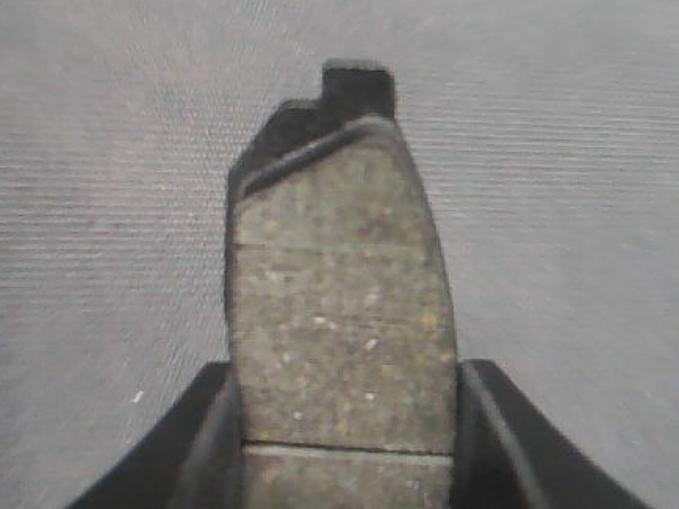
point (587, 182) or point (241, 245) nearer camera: Point (241, 245).
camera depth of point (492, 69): 25.7 cm.
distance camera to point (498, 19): 26.0 cm.
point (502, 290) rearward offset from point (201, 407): 14.3 cm.
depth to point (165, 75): 22.7 cm.
